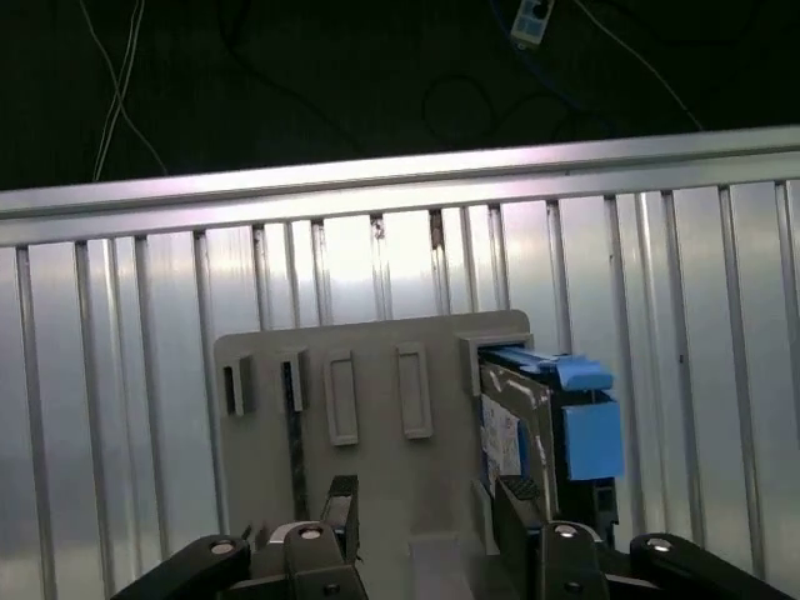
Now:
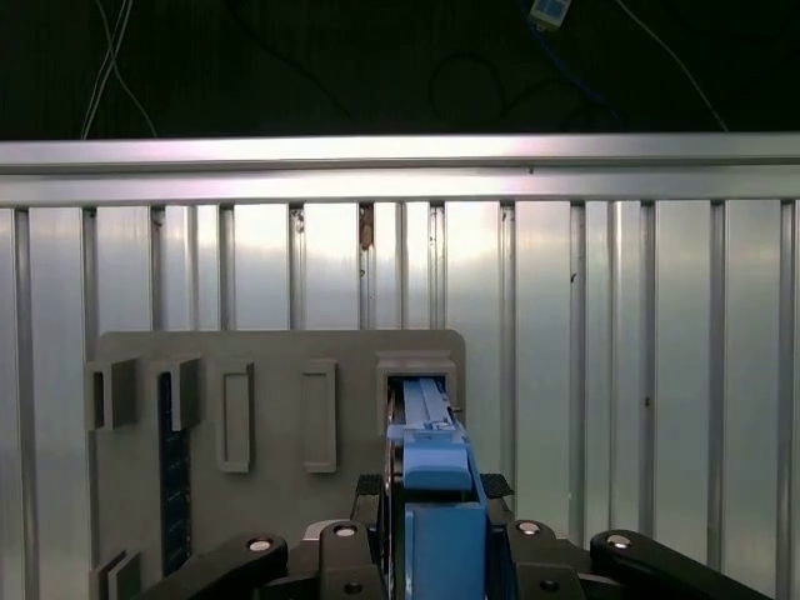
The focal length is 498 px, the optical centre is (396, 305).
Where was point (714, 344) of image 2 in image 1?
[732, 305]
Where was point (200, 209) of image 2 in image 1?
[294, 225]
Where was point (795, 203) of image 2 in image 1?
[786, 183]
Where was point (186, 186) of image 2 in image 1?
[281, 207]
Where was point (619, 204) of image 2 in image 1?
[643, 195]
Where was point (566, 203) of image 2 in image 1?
[600, 197]
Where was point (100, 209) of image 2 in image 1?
[209, 231]
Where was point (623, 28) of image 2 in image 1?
[597, 41]
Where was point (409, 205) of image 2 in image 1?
[470, 209]
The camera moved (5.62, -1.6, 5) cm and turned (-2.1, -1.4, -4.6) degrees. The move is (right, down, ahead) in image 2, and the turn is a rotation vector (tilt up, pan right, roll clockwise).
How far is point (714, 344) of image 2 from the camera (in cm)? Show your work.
Same point in image 1: (732, 305)
Lens distortion: small
With the camera's turn undone = (732, 305) rotated by (2.1, 1.4, 4.6) degrees = (750, 315)
Disparity in x = 750 - 714 = 36 px
Pixels from centre = 750 - 396 = 354 px
Depth = (focal length * move right - pixels from centre * move ahead) / disparity = (498 * 5.62 - 354 * 5) / 36 = (2798.76 - 1770) / 36 = 1028.76 / 36 = 28.6 cm
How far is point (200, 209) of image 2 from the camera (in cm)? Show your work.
Same point in image 1: (294, 225)
Lens distortion: small
With the camera's turn undone = (294, 225) rotated by (2.1, 1.4, 4.6) degrees = (313, 199)
Disparity in x = 313 - 200 = 113 px
Pixels from centre = 313 - 396 = -83 px
Depth = (focal length * move right - pixels from centre * move ahead) / disparity = (498 * 5.62 - (-83) * 5) / 113 = (2798.76 - (-415)) / 113 = 3213.76 / 113 = 28.4 cm
